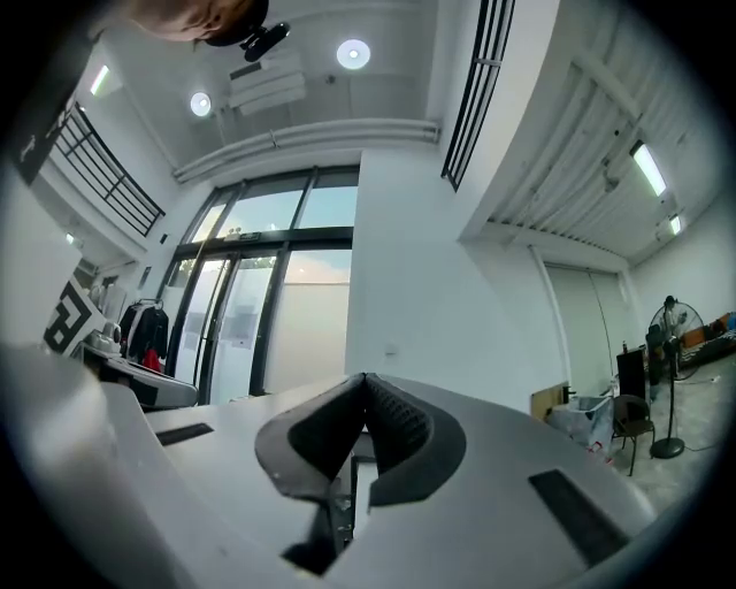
Less than 17 feet between the lens and the spot at pixel (346, 251)? Answer yes or no.
yes
At what distance from the camera does the spot at pixel (326, 162) appear (feet)?
around 9.6 feet
I'd like the distance from the camera to the spot at pixel (412, 297). (Unit: feet)
around 5.1 feet
Taking 10 feet as the threshold, is the spot at pixel (420, 237) beyond it from the camera? Answer yes or no.
no
